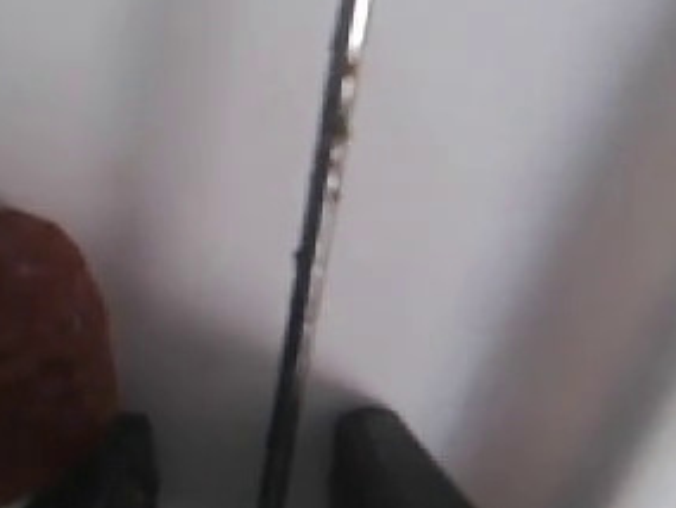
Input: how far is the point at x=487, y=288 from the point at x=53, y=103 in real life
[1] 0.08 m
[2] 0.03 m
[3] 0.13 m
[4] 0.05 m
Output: 4
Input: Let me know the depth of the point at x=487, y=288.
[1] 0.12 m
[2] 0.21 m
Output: 1
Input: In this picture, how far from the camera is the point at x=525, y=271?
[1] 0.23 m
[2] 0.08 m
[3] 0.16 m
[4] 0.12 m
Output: 4
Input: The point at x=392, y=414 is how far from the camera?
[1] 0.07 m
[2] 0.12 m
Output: 2
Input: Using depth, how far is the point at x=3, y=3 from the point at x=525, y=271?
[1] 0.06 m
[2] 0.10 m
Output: 1
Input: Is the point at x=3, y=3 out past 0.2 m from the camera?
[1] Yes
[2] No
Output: 2
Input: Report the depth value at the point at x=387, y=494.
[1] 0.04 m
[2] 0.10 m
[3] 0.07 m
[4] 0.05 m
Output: 2
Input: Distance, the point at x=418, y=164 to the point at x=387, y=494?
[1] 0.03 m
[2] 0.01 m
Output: 1
